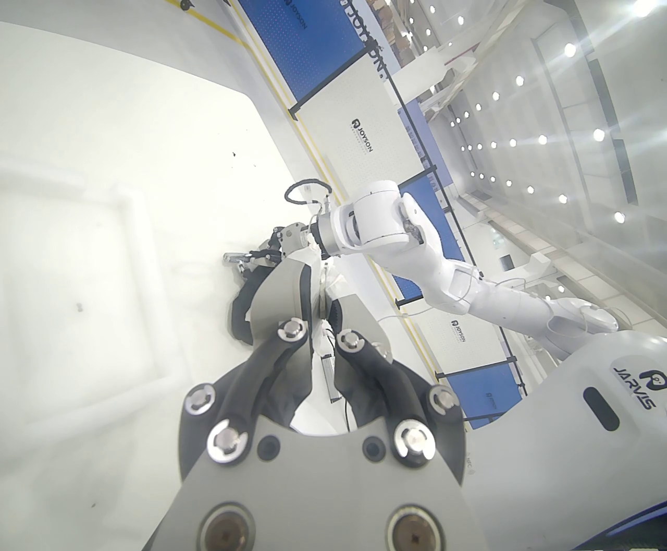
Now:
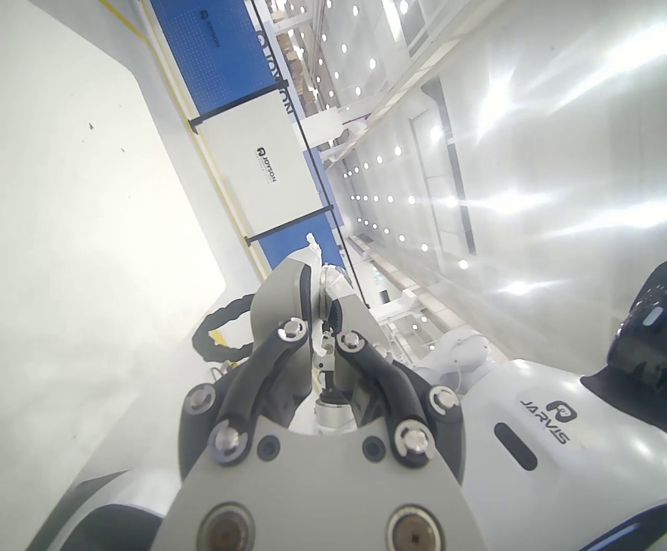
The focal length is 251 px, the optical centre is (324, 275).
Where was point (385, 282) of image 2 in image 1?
[508, 245]
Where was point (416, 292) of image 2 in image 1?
[551, 256]
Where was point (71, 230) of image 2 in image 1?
[234, 231]
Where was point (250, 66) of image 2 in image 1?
[337, 36]
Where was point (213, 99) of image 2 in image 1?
[307, 82]
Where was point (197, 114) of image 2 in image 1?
[294, 101]
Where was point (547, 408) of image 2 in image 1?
[640, 376]
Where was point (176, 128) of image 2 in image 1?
[279, 118]
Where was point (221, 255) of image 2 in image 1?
hidden
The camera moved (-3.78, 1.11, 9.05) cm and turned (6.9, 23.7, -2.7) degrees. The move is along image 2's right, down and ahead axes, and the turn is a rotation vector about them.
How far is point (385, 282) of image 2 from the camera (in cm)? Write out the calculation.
In image 1: (508, 245)
Lens distortion: small
Without the rotation = (508, 245) rotated by (-6.9, -23.7, 2.7) degrees = (380, 283)
Disparity in x = 380 - 385 = -5 px, too small to triangulate
Depth: about 724.6 cm
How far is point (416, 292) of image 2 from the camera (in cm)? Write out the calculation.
In image 1: (551, 256)
Lens distortion: too large to triangulate
Depth: about 662.5 cm
